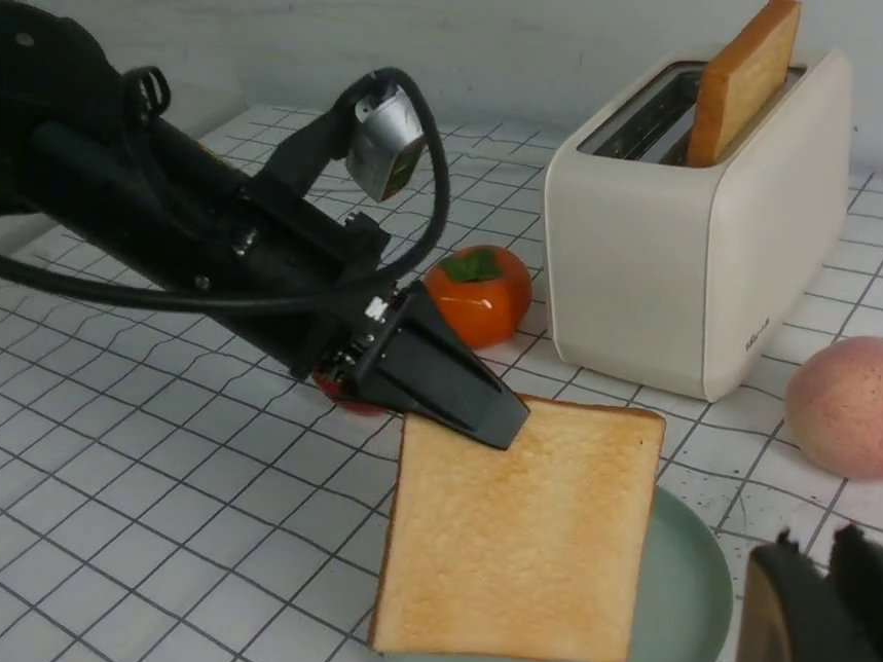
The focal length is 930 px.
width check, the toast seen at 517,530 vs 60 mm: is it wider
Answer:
yes
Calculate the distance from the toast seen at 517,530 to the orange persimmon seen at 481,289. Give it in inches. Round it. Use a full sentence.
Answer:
The distance from the toast seen at 517,530 to the orange persimmon seen at 481,289 is 11 in.
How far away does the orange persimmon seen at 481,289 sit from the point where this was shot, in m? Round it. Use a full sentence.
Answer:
The orange persimmon seen at 481,289 appears at a camera distance of 0.67 m.
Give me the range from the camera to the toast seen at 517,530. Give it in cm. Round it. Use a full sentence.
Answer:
Seen from the camera, the toast seen at 517,530 lies at a depth of 42 cm.
